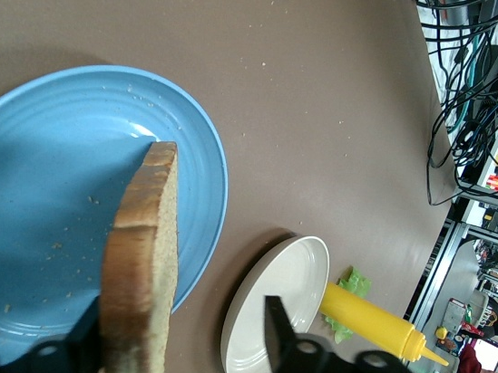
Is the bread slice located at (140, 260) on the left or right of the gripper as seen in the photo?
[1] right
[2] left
2
